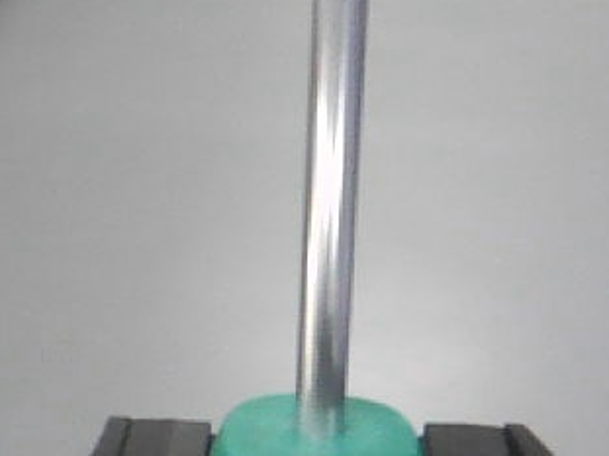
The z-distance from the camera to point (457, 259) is 1.52 m.
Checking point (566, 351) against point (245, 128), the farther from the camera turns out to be point (245, 128).
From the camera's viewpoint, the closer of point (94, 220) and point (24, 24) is point (94, 220).
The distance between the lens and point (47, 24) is 2.01 m.
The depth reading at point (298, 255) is 1.55 m.
